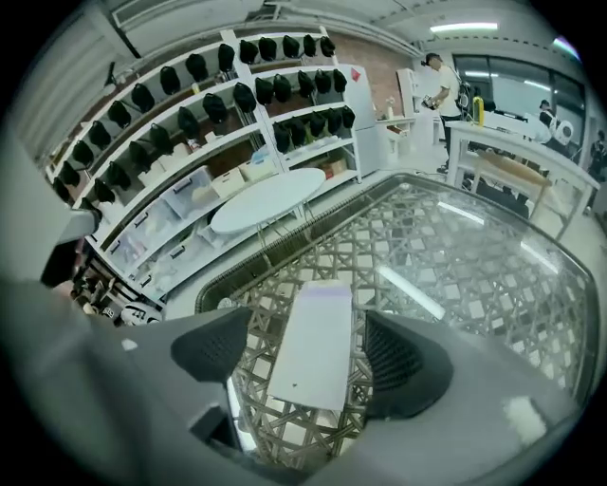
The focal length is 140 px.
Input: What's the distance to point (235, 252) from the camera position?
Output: It's roughly 1.4 m from the lens.
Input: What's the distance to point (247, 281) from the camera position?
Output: It's roughly 0.3 m from the lens.
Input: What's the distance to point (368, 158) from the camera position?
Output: It's roughly 1.7 m from the lens.
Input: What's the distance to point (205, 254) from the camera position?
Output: It's roughly 1.2 m from the lens.
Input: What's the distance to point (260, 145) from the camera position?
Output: It's roughly 1.5 m from the lens.
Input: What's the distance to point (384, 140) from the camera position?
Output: It's roughly 1.7 m from the lens.
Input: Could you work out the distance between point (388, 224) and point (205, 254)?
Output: The distance is about 1.5 m.
